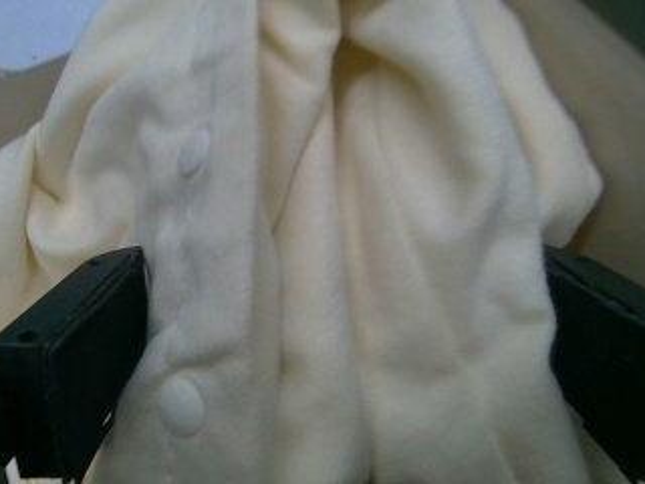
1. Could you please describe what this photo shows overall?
A soft, pale cream piece of fabric fills most of the view, hanging in loose folds with a strip down the left part that has two round, light-coloured snaps or buttons. Black gripper fingers reach in from the left and right edges. Behind the fabric there is a plain tan or brownish surface, with a pale patch at the top left.
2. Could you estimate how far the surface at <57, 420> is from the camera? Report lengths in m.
Around 0.058m.
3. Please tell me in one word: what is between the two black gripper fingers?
Fabric
